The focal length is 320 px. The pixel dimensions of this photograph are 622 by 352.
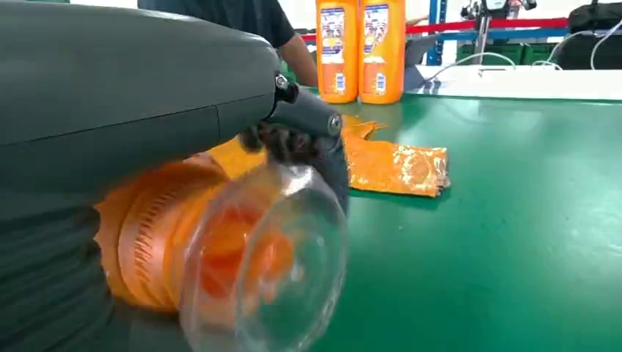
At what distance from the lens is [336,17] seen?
0.62 meters

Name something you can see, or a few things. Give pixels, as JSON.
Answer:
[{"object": "cap", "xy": [257, 264]}]

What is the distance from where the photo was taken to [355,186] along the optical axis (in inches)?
13.21

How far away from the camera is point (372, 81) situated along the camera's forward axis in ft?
2.14

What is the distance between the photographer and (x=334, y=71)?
0.66 meters
